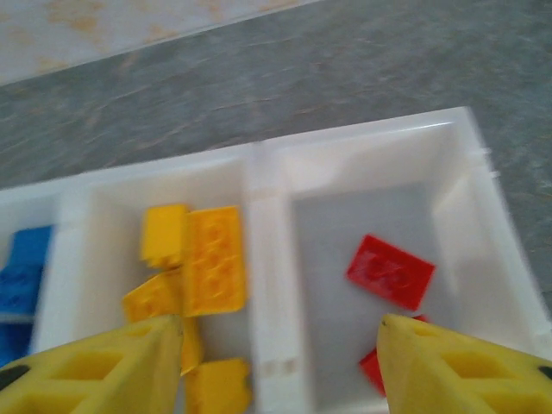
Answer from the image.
What is the projected distance from the fingertips to the yellow-orange lego at (216, 289) along the approach direction? Use cm.
=> 8.7
Gripper aimed at the yellow-orange lego at (216, 289), within 4cm? (Y/N)
=> N
What is the projected distance from the fingertips to the red lego at (395, 275) along the approach direction? Use cm.
=> 10.5
How big is the sideways gap from the hand to the red lego at (395, 275), and which way? Use cm. Positive means right.
=> 7.4
